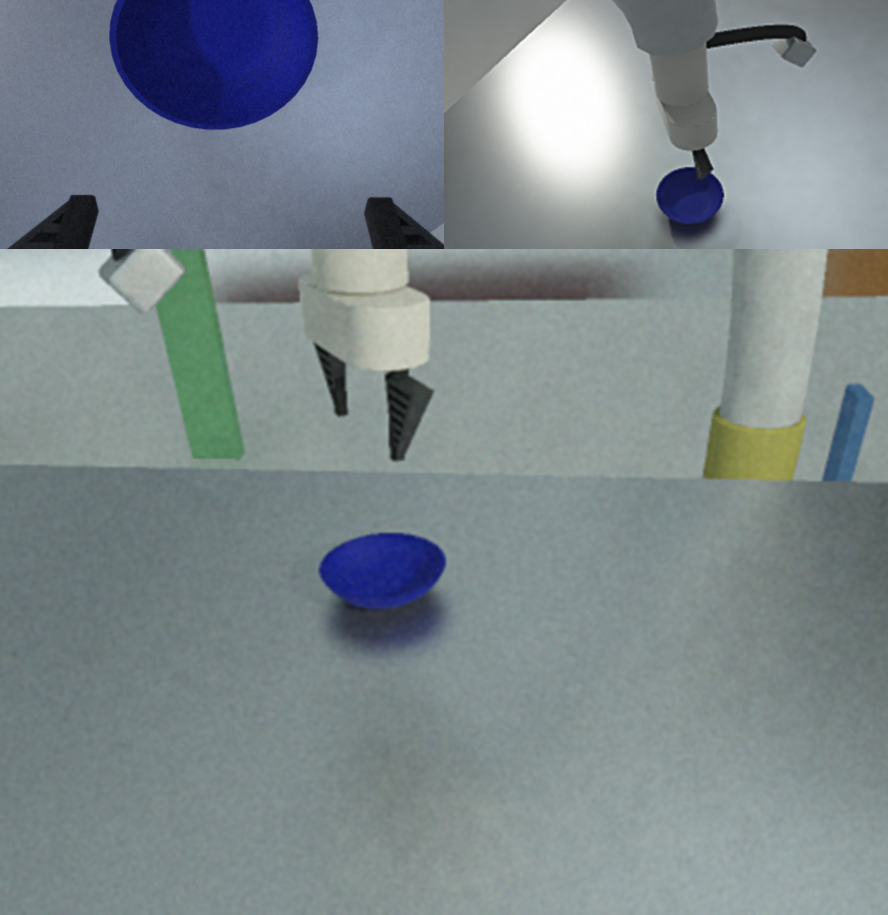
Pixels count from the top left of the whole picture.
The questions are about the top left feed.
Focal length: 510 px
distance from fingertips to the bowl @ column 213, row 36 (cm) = 11.5
